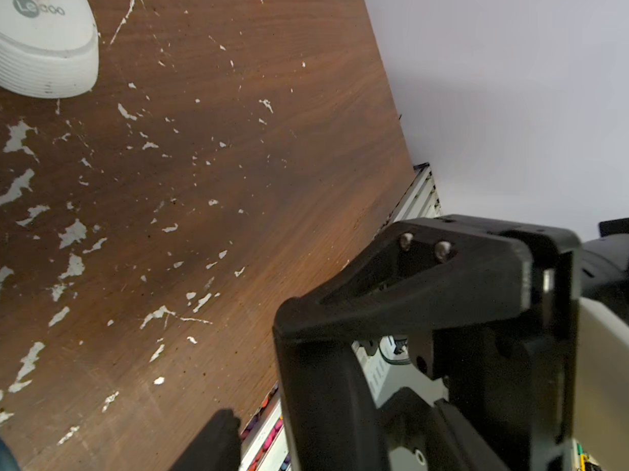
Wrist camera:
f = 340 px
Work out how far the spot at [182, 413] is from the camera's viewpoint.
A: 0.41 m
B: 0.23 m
B
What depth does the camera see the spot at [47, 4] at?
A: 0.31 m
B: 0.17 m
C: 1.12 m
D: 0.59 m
B
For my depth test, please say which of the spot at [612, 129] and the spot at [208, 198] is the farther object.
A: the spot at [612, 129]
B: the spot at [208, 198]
A
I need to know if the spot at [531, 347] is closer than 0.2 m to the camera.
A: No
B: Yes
B
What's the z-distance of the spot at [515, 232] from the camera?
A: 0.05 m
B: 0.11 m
B
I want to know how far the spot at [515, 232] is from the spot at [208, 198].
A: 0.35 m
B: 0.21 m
B
